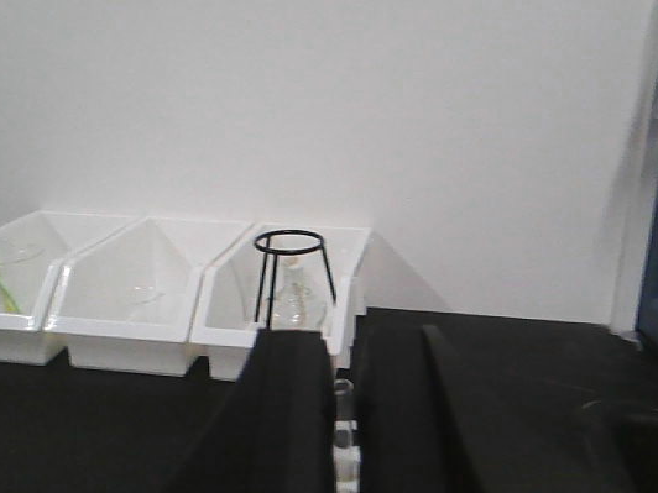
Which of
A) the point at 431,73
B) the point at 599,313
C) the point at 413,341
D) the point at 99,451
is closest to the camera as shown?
the point at 413,341

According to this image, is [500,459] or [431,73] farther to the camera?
[431,73]

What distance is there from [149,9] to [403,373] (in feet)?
2.539

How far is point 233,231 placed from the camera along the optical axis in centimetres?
82.0

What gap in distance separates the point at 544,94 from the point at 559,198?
129 mm

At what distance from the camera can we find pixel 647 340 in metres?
0.730

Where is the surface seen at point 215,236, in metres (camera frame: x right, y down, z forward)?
(-0.152, -0.014, 0.830)

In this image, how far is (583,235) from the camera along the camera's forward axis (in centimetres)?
76.0

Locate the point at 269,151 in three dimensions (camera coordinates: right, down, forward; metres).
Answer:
(-0.078, -0.125, 0.795)

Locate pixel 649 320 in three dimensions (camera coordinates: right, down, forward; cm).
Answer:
(38.1, 8.8, 73.1)

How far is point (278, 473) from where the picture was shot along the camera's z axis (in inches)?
3.07

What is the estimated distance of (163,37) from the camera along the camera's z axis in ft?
2.531

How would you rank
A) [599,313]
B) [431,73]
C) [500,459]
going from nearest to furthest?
[500,459] < [431,73] < [599,313]

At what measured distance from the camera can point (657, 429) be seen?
59.0 centimetres

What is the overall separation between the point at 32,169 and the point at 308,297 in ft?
1.459

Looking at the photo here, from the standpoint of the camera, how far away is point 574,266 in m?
0.774

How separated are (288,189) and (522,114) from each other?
309 mm

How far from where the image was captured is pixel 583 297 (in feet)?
2.570

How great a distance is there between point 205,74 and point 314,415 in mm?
744

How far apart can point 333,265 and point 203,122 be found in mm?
252

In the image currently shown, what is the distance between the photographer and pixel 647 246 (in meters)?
0.738

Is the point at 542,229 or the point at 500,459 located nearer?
the point at 500,459
